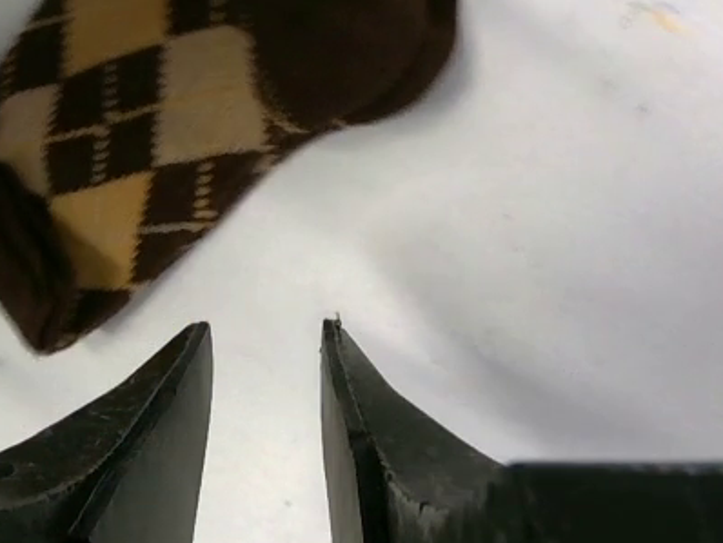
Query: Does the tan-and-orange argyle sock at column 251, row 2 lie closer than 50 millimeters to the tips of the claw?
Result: Nope
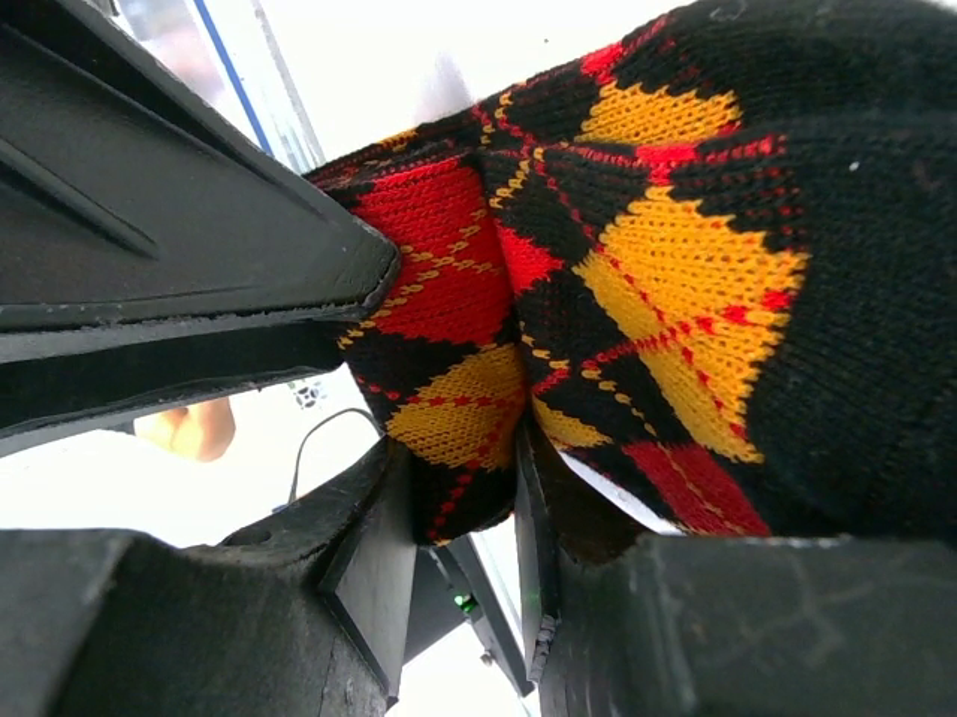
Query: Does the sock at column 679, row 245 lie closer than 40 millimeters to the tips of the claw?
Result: Nope
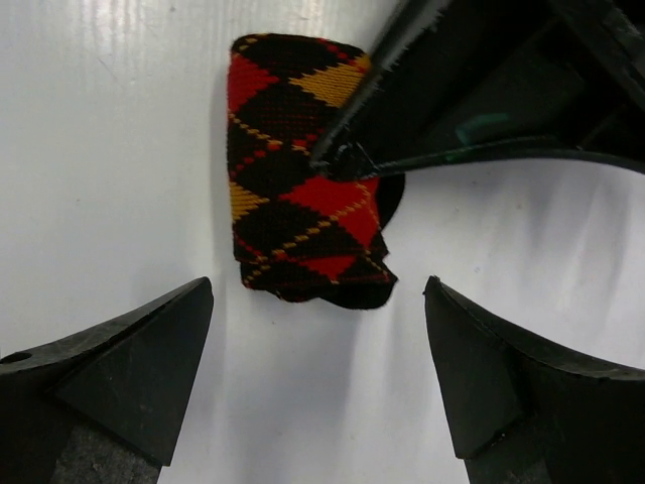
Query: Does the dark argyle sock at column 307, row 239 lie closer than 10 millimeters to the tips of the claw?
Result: Nope
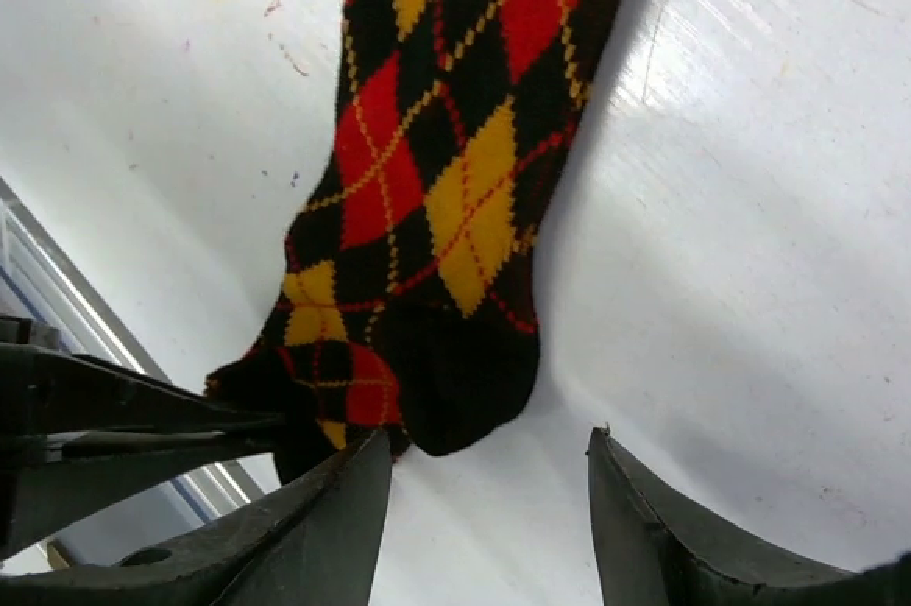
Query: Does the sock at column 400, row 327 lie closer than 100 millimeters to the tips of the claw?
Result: Yep
